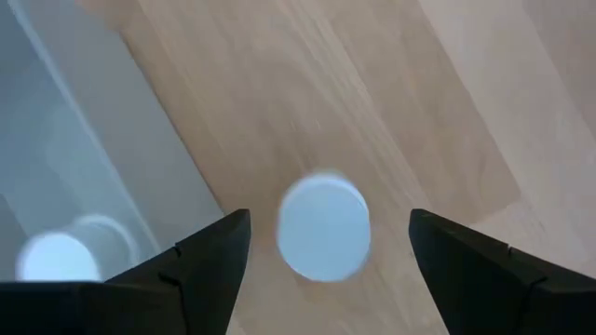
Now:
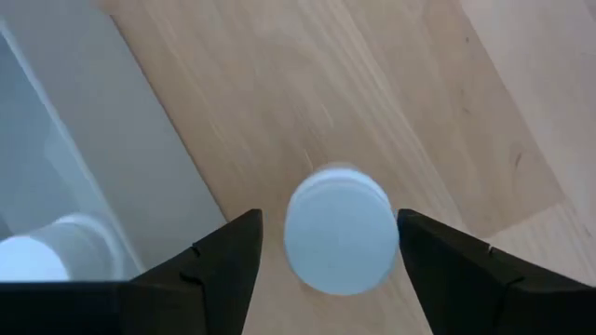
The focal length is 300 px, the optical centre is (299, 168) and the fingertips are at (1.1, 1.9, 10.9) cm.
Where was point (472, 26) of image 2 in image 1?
[443, 47]
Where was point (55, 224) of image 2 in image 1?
[82, 224]
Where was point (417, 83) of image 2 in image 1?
[396, 96]
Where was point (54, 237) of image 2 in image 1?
[85, 235]
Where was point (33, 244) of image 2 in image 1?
[69, 241]
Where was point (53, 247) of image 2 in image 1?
[84, 243]
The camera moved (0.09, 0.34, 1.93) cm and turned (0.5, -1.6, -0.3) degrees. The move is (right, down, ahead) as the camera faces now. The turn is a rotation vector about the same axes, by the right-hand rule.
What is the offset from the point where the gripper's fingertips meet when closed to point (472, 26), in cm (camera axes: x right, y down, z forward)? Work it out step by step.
Same point in image 1: (443, 47)
Lens distortion: small
Corrected for the turn = (443, 47) rotated by (-0.5, 1.6, 0.3) degrees = (454, 49)
Parallax in y = 49 − 26 = 23 px
Pixels from centre = 49 − 168 = -119 px
Depth = (focal length × move down − pixels from centre × move ahead) ÷ parallax = (300 × 0.34 − (-119) × 1.93) ÷ 23 = (102 − (-229.67)) ÷ 23 = 331.67 ÷ 23 = 14.4 cm
Right of the camera = (x − centre x) × depth ÷ focal length = (472 − 299) × 14.4 ÷ 300 = 8.3 cm
Down from the camera = (y − centre y) × depth ÷ focal length = (26 − 168) × 14.4 ÷ 300 = -6.8 cm
From the fingertips = (right, down, depth) − fingertips = (8.3, -6.8, 14.4) − (1.1, 1.9, 10.9) = (7.2, -8.7, 3.5) cm
Between the fingers? no
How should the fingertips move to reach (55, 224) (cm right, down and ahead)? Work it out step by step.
Same point in image 1: (82, 224)
Lens distortion: small
Corrected for the turn = (82, 224) rotated by (-0.5, 1.6, 0.3) degrees = (94, 225)
Parallax in x = 94 − 55 = 39 px
Pixels from centre = 94 − 299 = -205 px
Depth = (focal length × move right − pixels from centre × move ahead) ÷ parallax = (300 × 0.09 − (-205) × 1.93) ÷ 39 = (27 − (-395.65)) ÷ 39 = 422.65 ÷ 39 = 10.8 cm
Right of the camera = (x − centre x) × depth ÷ focal length = (55 − 299) × 10.8 ÷ 300 = -8.8 cm
Down from the camera = (y − centre y) × depth ÷ focal length = (224 − 168) × 10.8 ÷ 300 = 2.0 cm
From the fingertips = (right, down, depth) − fingertips = (-8.8, 2.0, 10.8) − (1.1, 1.9, 10.9) = (-9.9, 0.1, -0.1) cm
Between the fingers? no
